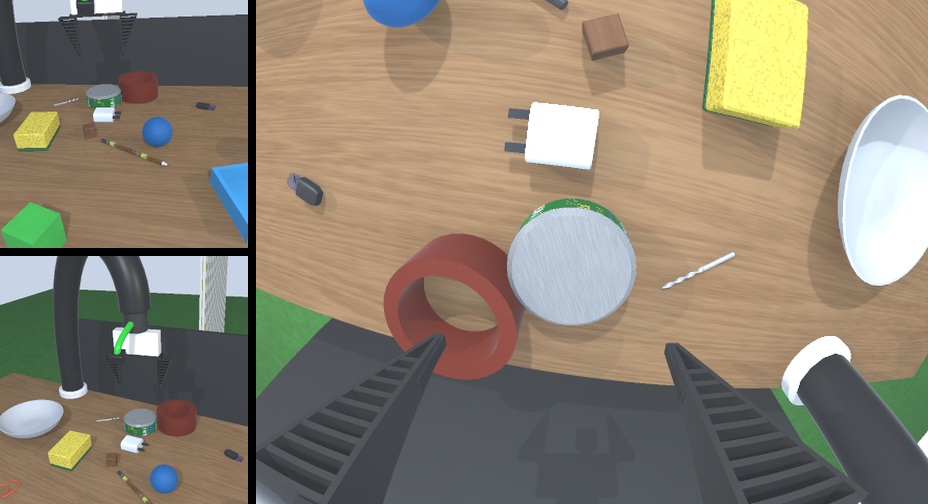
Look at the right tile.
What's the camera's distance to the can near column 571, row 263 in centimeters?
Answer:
about 20.7 cm
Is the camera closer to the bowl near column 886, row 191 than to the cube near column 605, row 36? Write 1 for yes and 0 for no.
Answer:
0
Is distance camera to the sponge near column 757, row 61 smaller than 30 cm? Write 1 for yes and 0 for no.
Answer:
1
